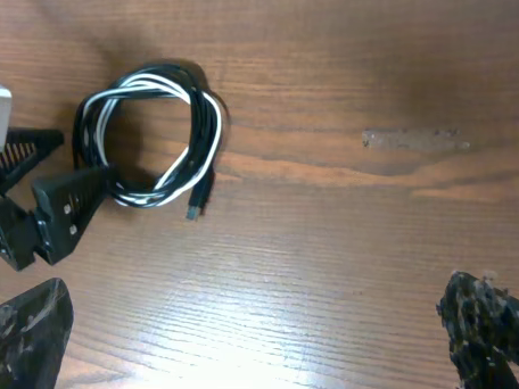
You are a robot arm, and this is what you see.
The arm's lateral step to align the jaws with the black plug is 42 millimetres left.
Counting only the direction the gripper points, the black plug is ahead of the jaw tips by 220 millimetres.
